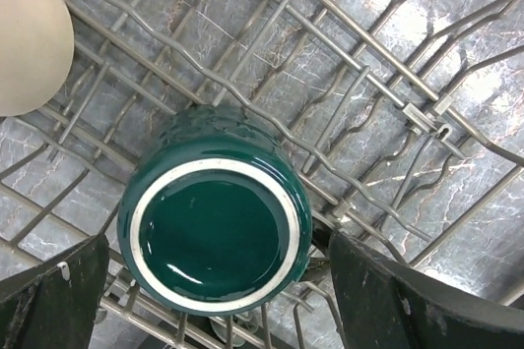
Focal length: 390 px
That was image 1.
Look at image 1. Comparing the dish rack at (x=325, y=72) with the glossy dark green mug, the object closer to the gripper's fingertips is the glossy dark green mug.
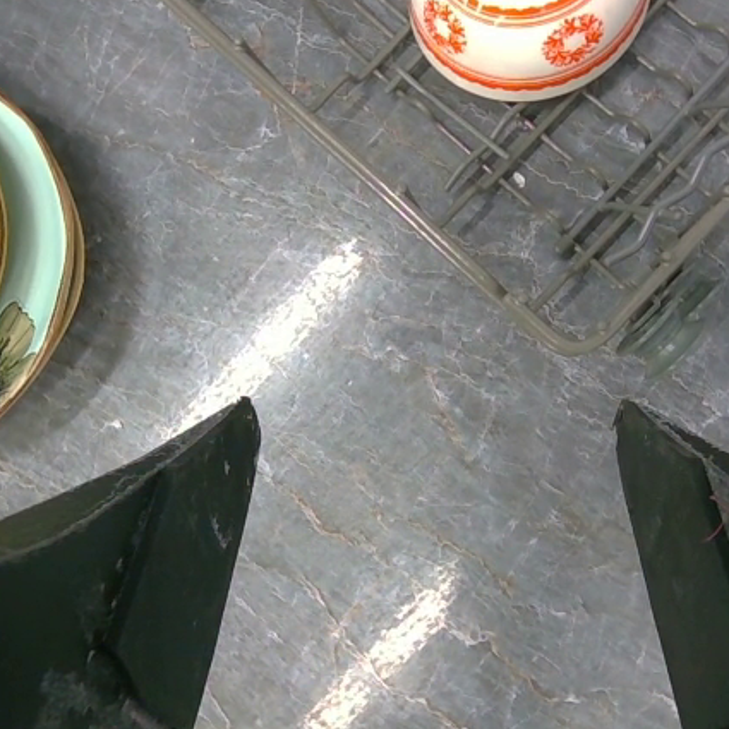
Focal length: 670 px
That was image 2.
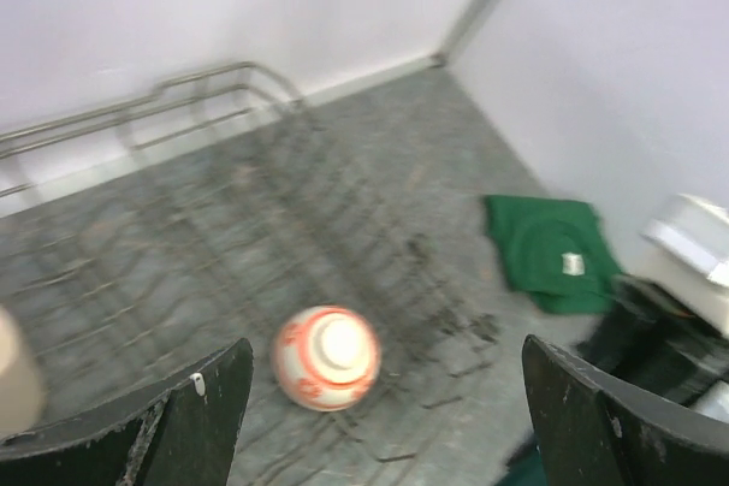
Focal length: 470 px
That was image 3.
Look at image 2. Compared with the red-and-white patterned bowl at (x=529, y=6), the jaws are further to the left in the image.
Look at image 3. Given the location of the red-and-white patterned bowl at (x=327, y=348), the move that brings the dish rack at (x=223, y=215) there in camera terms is 128 millimetres right, 139 millimetres down and 77 millimetres back.
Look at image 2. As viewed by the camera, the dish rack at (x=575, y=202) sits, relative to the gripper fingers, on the right.
